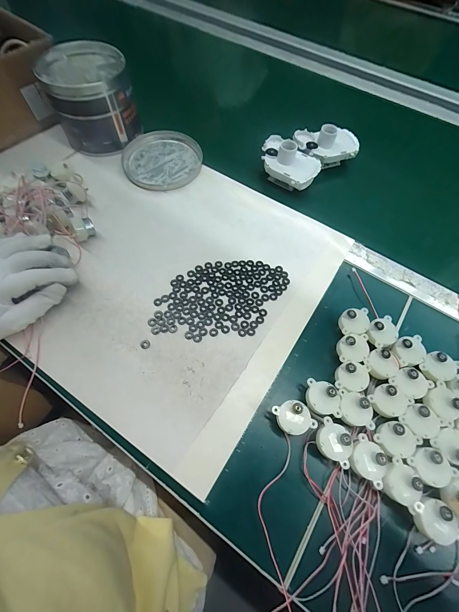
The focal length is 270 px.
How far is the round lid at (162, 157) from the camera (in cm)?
45.4
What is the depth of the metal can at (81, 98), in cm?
44.8
